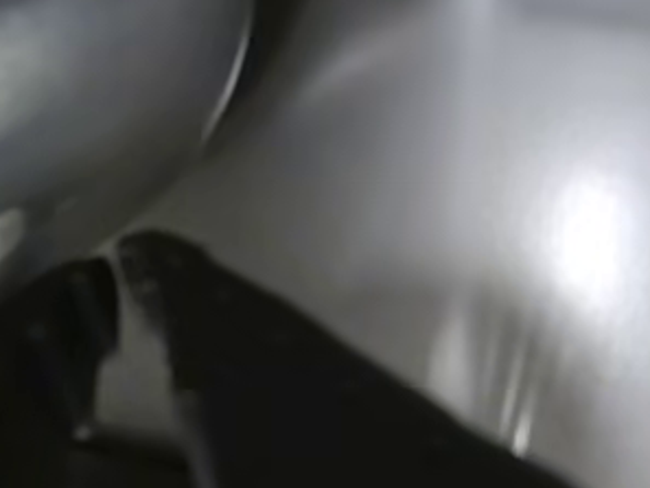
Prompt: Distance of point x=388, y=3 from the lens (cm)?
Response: Approximately 16.8 cm.

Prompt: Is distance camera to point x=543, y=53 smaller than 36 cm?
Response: Yes.

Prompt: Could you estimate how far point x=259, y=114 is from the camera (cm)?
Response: It's 20.2 cm away.

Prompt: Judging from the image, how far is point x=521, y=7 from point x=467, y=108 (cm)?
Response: It comes to 2.5 cm.

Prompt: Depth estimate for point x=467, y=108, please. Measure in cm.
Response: Its depth is about 17.1 cm.

